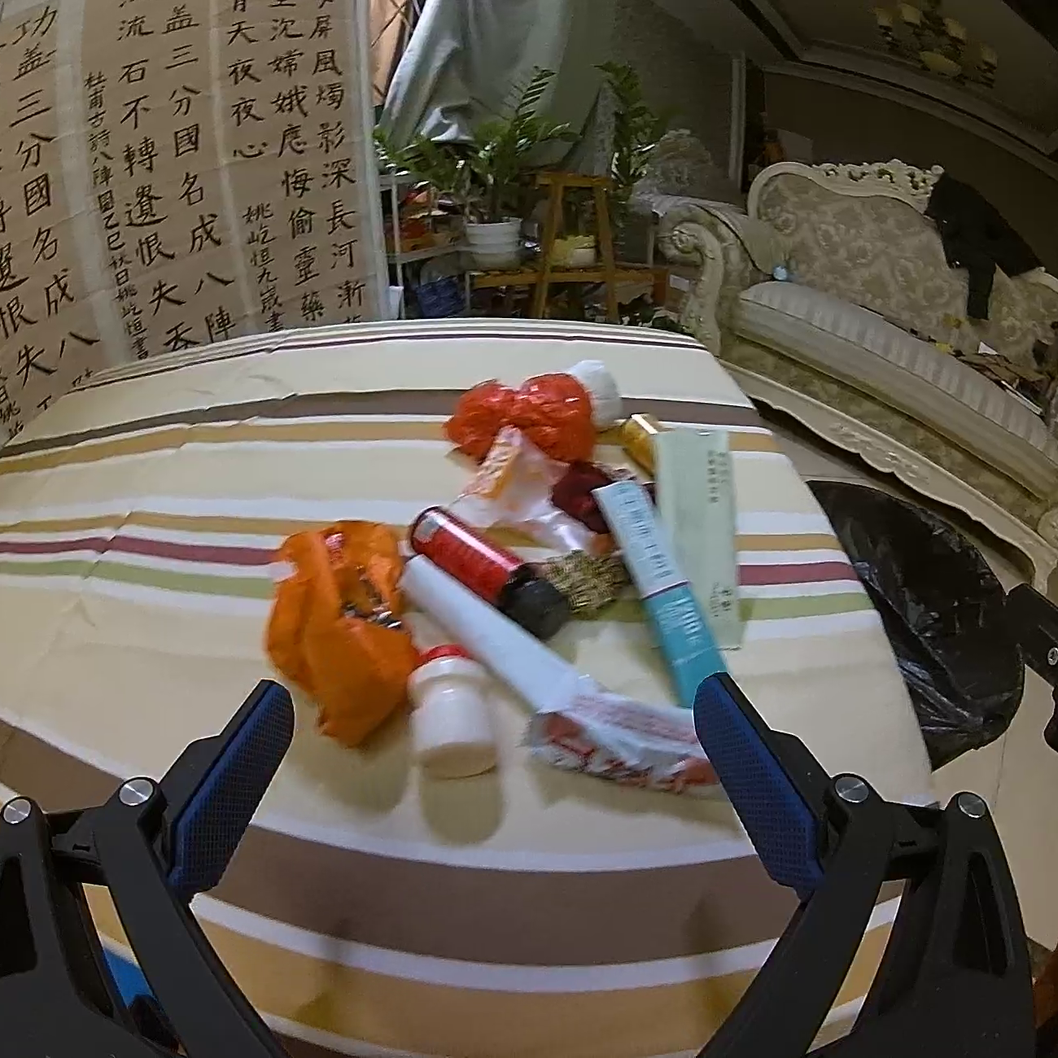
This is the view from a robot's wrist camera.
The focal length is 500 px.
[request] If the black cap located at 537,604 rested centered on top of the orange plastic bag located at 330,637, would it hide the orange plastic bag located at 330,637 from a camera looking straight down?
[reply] no
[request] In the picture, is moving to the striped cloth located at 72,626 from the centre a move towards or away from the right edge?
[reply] away from
